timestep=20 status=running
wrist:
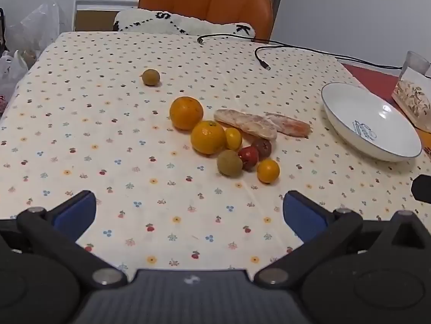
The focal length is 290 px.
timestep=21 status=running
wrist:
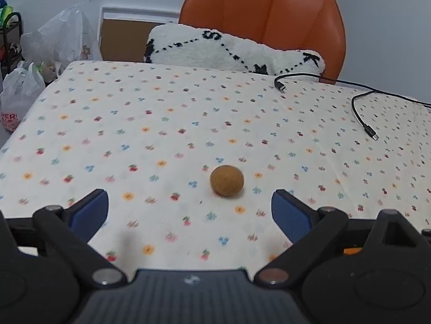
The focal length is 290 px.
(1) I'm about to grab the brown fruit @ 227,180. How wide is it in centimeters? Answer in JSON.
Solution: {"value_cm": 2.8}
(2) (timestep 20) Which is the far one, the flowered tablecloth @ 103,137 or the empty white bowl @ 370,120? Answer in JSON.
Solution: {"value": "empty white bowl"}
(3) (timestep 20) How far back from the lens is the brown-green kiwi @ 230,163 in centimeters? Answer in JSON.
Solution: {"value_cm": 29.6}
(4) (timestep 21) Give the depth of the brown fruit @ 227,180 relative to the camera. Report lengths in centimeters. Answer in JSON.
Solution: {"value_cm": 22.1}
